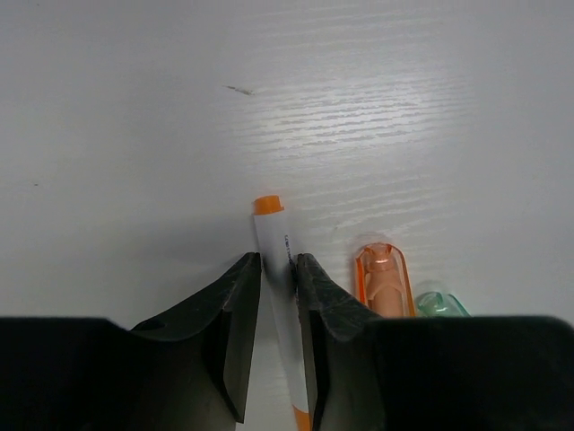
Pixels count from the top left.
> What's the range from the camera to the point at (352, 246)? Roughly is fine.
Approx. 0.16 m.
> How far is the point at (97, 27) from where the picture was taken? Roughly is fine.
Approx. 0.14 m.
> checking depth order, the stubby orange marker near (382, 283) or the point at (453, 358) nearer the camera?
The point at (453, 358).
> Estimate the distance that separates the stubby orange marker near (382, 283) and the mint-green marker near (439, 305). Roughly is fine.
Approx. 0.03 m.
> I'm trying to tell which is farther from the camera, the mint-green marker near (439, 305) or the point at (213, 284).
The mint-green marker near (439, 305).
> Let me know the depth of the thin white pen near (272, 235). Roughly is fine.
Approx. 0.15 m.
